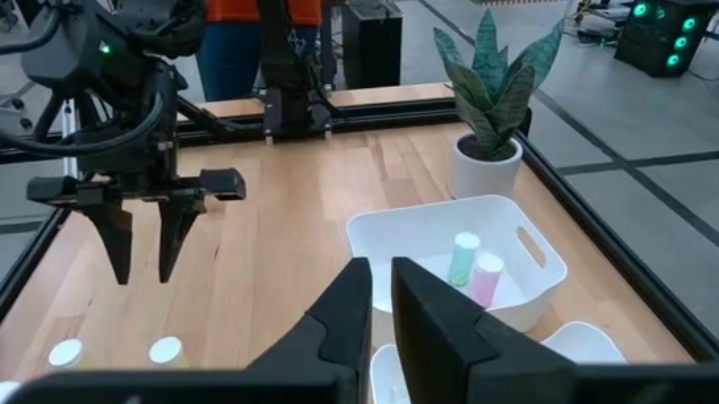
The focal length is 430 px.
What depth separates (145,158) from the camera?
343 mm

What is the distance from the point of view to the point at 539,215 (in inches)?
23.30

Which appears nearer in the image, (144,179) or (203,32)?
(144,179)

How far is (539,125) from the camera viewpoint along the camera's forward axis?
8.414ft

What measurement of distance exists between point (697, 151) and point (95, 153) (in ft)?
9.31

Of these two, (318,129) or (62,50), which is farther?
(318,129)

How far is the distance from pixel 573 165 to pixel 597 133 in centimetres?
42.3

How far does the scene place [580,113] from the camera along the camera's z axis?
2683 mm

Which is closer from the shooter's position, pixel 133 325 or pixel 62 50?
pixel 62 50

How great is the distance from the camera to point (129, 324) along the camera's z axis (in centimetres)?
45.4

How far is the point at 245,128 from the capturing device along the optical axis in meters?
0.76

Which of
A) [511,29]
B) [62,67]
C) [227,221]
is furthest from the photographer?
[511,29]

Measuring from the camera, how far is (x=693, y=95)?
2885 mm

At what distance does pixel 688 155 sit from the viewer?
229.6 cm

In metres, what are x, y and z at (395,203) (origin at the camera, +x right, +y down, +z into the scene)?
(0.051, 0.002, 0.619)

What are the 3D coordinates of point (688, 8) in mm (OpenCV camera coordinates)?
(2166, -1277, 2875)

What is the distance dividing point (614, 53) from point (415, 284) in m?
4.22

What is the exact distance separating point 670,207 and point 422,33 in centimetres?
260.5

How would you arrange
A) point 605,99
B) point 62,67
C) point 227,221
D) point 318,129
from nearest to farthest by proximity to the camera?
point 62,67
point 227,221
point 318,129
point 605,99

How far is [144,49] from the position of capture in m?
0.36

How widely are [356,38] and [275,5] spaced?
1.98m

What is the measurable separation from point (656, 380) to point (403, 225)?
45.6cm

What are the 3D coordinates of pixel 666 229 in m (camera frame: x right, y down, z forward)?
(1.296, 0.117, 1.835)
